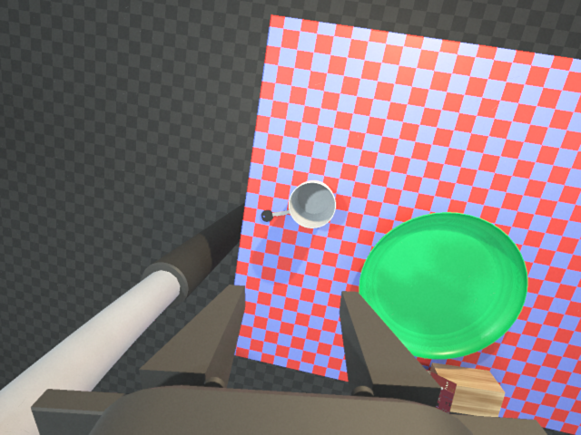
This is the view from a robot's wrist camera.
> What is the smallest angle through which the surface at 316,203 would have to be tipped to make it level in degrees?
0
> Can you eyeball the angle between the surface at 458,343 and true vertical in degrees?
62
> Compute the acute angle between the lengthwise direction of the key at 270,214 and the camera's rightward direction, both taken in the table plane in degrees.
11
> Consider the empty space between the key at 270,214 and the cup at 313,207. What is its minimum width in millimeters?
16
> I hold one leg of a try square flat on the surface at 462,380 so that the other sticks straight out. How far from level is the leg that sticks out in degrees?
0
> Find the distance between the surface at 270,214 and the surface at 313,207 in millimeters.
74
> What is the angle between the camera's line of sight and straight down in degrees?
15
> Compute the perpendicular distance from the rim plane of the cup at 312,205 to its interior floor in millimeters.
68
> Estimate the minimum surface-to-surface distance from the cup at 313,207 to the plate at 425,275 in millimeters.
89
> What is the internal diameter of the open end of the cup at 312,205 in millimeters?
64
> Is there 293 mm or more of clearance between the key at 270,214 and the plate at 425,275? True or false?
False
